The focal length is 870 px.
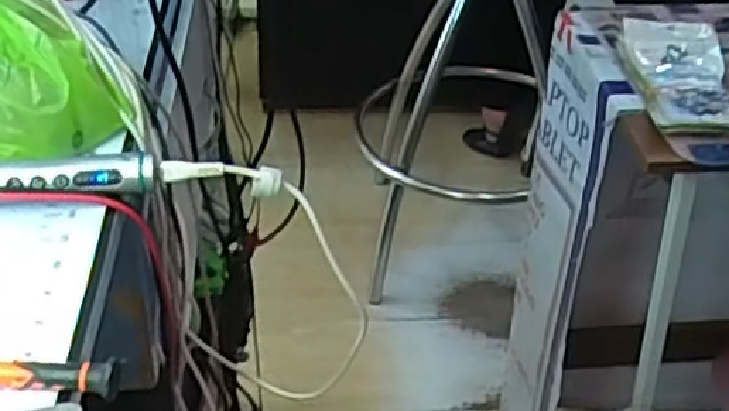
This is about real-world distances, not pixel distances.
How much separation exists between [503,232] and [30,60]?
4.190ft

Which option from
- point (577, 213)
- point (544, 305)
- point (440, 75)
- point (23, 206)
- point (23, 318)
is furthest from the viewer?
point (440, 75)

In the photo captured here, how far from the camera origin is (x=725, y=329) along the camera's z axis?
1213 mm

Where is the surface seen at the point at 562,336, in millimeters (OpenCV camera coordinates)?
(214, 140, 941)

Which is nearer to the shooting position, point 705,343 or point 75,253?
point 75,253

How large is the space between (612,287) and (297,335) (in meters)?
0.533

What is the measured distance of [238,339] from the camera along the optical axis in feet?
3.493

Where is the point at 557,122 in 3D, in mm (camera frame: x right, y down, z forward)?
(207, -89, 920)

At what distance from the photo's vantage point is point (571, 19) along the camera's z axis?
0.887 m

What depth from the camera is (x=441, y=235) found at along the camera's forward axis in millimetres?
1693

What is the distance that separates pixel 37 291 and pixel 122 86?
0.511 ft

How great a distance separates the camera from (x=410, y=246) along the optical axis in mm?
1655

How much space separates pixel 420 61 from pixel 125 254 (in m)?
1.158

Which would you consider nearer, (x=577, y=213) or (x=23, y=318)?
(x=23, y=318)

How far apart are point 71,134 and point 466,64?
1.258 meters

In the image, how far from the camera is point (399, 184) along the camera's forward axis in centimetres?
142.3

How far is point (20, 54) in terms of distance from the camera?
1.644ft

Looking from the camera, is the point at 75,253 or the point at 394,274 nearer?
the point at 75,253

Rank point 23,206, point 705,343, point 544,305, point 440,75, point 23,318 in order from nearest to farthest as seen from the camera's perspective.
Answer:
1. point 23,318
2. point 23,206
3. point 544,305
4. point 705,343
5. point 440,75

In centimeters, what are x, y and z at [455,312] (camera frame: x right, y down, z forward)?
(15.7, 18.2, 150.1)

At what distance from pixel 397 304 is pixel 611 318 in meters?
0.445

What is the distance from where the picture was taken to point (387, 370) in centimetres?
141.4

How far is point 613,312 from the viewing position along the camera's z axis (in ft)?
3.798
